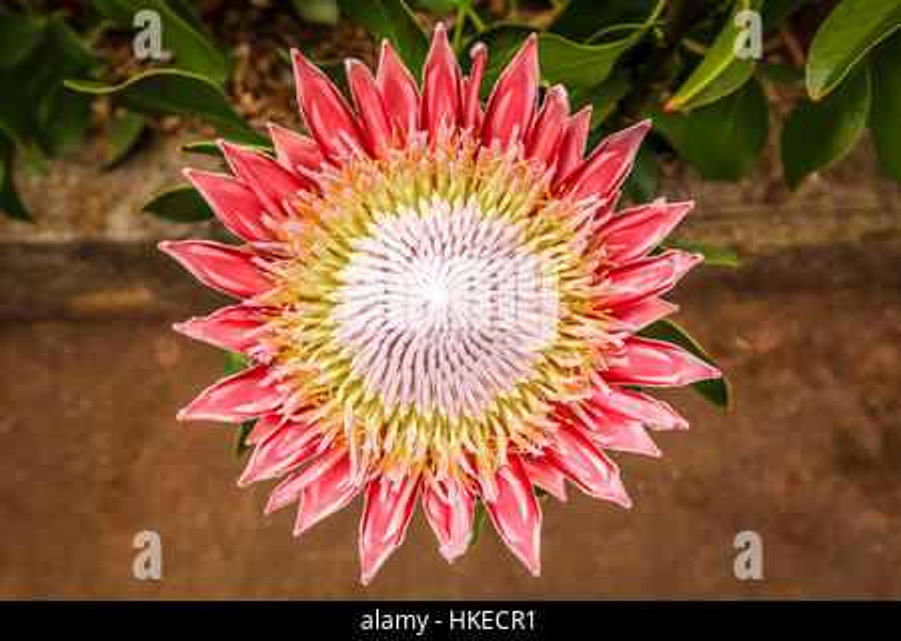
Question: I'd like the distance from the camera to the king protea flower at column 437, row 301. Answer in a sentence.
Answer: The distance from the camera to the king protea flower at column 437, row 301 is 37.5 cm.

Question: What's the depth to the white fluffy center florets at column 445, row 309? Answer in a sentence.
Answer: In this image, the depth of the white fluffy center florets at column 445, row 309 is roughly 37.5 cm.

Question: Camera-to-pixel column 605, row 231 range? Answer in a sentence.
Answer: The camera sees pixel column 605, row 231 at a depth of 38.0 cm.

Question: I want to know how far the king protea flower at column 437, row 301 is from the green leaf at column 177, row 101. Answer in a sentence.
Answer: The king protea flower at column 437, row 301 and the green leaf at column 177, row 101 are 12.7 cm apart.

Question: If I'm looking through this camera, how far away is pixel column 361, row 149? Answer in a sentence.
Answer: The z-distance from the camera to pixel column 361, row 149 is 38.0 cm.

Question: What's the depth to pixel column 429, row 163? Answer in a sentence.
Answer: The estimated depth of pixel column 429, row 163 from the camera is 38.8 cm.

